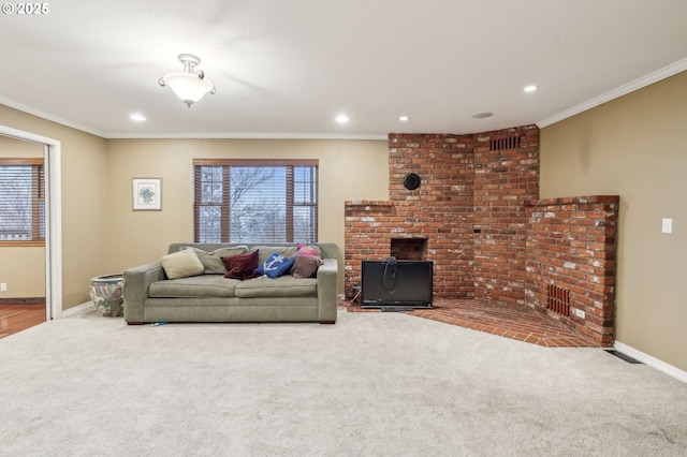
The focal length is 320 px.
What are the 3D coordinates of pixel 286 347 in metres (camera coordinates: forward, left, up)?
(2.99, 0.54, -1.12)

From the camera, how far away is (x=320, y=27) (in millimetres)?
2064

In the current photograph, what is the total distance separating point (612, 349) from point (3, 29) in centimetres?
545

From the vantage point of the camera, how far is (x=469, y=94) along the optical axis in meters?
3.21

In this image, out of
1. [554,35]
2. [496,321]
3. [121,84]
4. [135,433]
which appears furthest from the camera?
[496,321]

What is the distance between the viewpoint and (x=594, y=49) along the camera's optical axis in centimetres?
232

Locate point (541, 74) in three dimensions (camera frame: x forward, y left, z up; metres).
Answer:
(2.74, -1.71, 1.33)

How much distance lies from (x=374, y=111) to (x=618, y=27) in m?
2.18

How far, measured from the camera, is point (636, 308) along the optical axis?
2877mm

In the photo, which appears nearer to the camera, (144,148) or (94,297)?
(94,297)

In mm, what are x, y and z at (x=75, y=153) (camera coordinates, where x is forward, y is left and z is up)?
(4184, 3535, 985)

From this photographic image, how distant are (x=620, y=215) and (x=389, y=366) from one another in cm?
263

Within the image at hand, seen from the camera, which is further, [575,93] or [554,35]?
[575,93]

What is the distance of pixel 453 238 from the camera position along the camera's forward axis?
15.5 feet

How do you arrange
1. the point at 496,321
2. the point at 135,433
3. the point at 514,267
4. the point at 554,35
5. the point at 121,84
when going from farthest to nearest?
the point at 514,267 → the point at 496,321 → the point at 121,84 → the point at 554,35 → the point at 135,433

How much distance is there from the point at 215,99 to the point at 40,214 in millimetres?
3461

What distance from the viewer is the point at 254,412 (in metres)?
1.97

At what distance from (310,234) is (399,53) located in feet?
9.75

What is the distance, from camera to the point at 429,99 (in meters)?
3.34

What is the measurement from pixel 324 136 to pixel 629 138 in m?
3.47

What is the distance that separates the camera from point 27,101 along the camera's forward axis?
3.38 m

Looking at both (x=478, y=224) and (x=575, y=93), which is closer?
(x=575, y=93)

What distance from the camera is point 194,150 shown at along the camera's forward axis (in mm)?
4711
